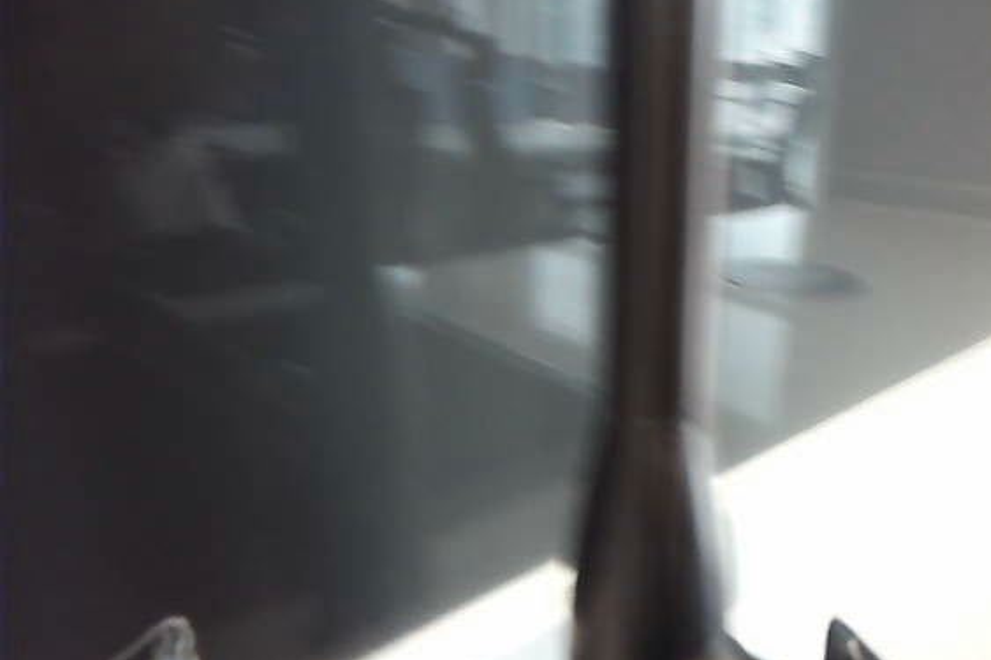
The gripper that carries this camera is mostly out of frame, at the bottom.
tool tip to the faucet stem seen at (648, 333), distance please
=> approximately 9.8cm
